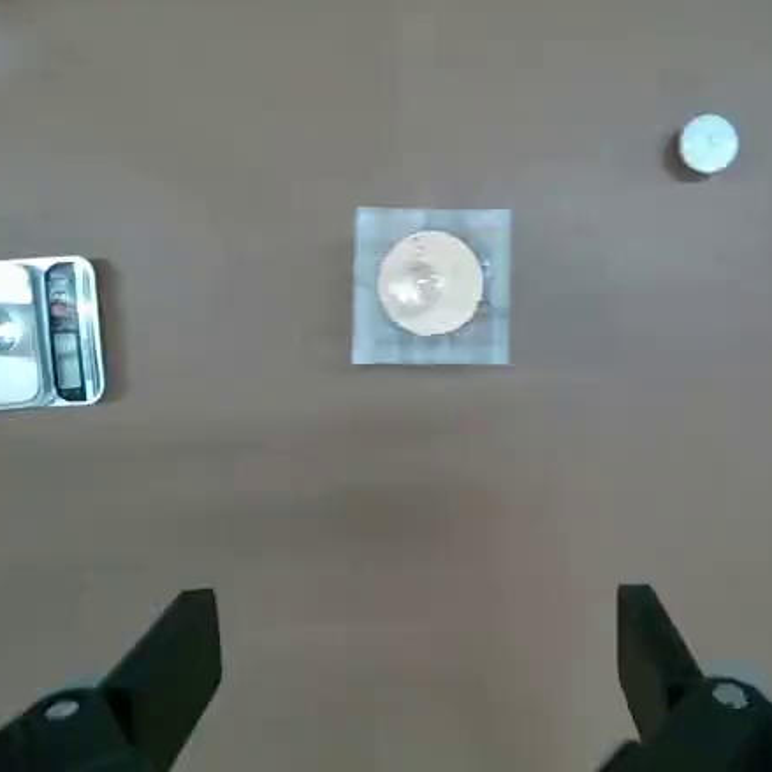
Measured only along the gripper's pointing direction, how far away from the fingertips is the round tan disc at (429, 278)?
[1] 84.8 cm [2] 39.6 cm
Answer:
[2] 39.6 cm
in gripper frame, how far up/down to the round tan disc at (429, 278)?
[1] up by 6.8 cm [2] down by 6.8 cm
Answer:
[1] up by 6.8 cm
